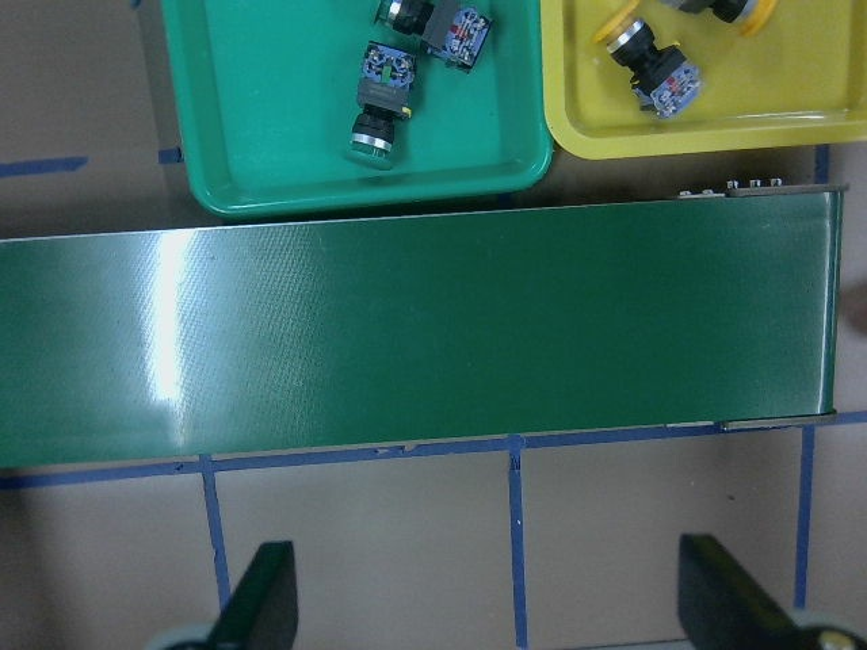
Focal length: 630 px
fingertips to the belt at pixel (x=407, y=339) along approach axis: 25.3 cm
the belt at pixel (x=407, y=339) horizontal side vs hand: left
